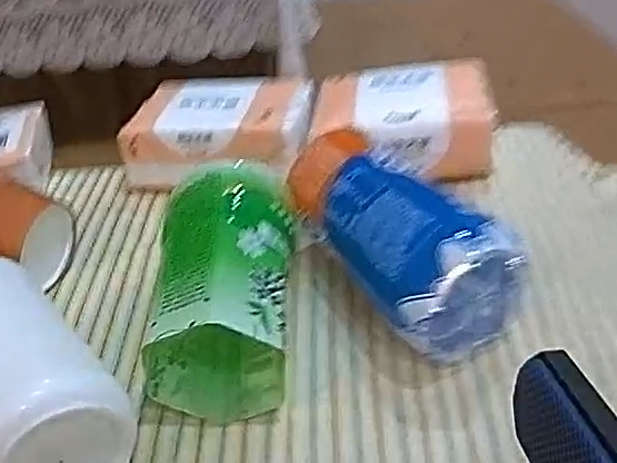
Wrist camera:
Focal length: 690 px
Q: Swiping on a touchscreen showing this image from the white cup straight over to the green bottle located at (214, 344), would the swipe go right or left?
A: Right
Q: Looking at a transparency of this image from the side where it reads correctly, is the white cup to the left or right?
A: Left
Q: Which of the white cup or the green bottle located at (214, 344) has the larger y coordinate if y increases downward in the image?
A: The white cup
